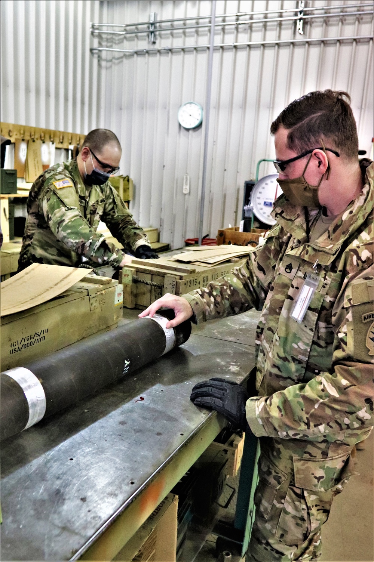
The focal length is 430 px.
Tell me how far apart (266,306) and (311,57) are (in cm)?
421

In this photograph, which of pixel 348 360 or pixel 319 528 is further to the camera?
pixel 319 528

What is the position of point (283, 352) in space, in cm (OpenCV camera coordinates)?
(31, 23, 138)

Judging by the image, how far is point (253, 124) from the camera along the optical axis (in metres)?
5.10

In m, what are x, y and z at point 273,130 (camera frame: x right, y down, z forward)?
(0.29, -0.50, 1.43)

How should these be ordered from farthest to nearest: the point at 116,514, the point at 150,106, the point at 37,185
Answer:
1. the point at 150,106
2. the point at 37,185
3. the point at 116,514

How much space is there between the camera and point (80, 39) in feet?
17.5

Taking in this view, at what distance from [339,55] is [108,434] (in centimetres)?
479

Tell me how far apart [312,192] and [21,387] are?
3.39 feet

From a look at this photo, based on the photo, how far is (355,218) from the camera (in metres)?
1.26

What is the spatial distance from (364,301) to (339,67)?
4343 millimetres

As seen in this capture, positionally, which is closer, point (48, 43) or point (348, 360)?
point (348, 360)

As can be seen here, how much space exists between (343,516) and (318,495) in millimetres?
1374

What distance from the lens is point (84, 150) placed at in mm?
2604

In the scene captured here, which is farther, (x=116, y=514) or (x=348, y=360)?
(x=348, y=360)

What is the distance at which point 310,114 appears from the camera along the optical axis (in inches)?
51.3

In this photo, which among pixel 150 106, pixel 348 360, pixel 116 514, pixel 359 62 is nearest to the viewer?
pixel 116 514

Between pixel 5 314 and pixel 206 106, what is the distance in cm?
395

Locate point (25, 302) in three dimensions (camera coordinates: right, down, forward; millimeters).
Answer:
(-536, 72, 1426)

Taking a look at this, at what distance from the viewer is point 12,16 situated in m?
4.37

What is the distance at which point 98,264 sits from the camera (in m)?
2.86

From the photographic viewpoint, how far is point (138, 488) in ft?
3.22

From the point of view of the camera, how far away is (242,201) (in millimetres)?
5227
